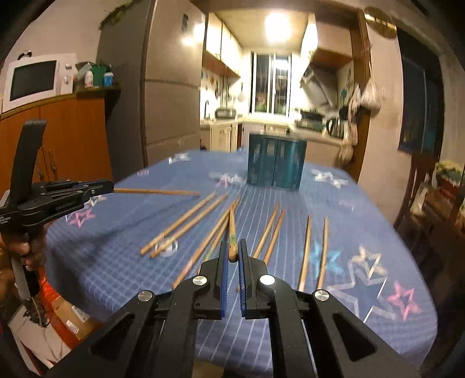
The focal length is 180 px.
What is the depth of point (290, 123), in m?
2.838
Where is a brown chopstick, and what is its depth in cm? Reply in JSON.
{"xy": [144, 249], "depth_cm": 23.9}
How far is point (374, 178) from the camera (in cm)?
113.5
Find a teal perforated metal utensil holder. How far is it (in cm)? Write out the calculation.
Position in the image: (276, 159)
Edges: (248, 158), (303, 165)
Size in the image = sqrt((303 - 248)^2 + (165 - 158)^2) = 55 px
Actual size ≈ 14.2 cm
Depth = focal length * actual size / size in the image = 180 * 14.2 / 55 = 46.5 cm
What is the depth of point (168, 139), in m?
0.968
